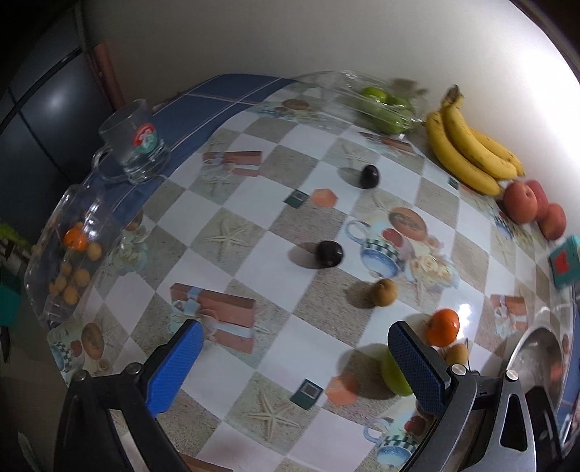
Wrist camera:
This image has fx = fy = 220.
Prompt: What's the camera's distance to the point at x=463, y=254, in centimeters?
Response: Around 21.7 centimeters.

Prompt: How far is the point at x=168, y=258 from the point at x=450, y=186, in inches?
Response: roughly 15.3 inches

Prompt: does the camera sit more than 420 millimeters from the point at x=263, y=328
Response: no

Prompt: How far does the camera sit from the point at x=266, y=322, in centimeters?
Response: It's roughly 19.4 centimeters from the lens.

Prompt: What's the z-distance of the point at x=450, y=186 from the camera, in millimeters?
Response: About 259 millimeters from the camera.

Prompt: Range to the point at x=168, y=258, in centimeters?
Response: It's roughly 22.1 centimeters from the lens.

